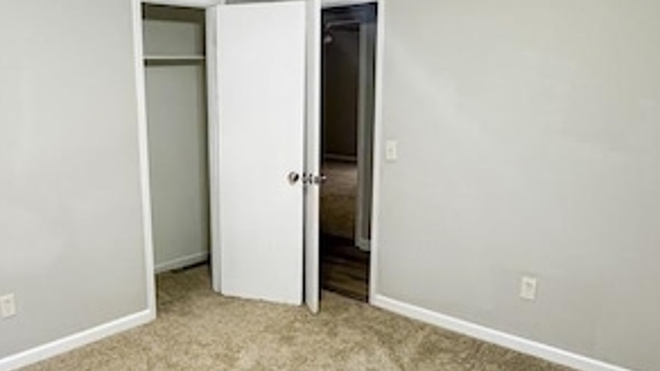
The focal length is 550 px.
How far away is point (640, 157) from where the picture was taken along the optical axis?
9.12ft

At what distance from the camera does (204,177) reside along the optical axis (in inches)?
172

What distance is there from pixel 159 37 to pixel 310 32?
3.98ft

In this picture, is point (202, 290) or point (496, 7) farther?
point (202, 290)

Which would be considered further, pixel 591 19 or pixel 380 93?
pixel 380 93

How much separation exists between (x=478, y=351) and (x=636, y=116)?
55.6 inches

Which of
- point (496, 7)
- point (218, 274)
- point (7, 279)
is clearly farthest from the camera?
point (218, 274)

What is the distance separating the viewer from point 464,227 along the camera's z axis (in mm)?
3325

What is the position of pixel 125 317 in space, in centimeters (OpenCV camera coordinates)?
(-127, 81, 319)

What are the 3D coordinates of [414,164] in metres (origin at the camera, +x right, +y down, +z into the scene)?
(0.47, -0.12, 3.45)

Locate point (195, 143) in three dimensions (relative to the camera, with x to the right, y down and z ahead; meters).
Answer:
(-1.10, -0.33, 4.26)

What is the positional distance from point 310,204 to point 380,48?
1044 millimetres

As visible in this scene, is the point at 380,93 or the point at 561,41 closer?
the point at 561,41

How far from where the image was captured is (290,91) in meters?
3.44

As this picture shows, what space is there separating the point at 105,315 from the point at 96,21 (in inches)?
66.1

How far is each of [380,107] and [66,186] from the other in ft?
6.32

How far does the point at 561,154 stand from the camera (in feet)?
9.78

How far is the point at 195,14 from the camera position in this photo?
13.3 ft

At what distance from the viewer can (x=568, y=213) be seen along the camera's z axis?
300cm

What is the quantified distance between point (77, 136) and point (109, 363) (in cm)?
124

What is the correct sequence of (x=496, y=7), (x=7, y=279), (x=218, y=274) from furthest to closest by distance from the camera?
1. (x=218, y=274)
2. (x=496, y=7)
3. (x=7, y=279)

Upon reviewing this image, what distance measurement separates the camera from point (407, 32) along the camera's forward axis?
11.0ft

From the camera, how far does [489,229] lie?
3.25 metres
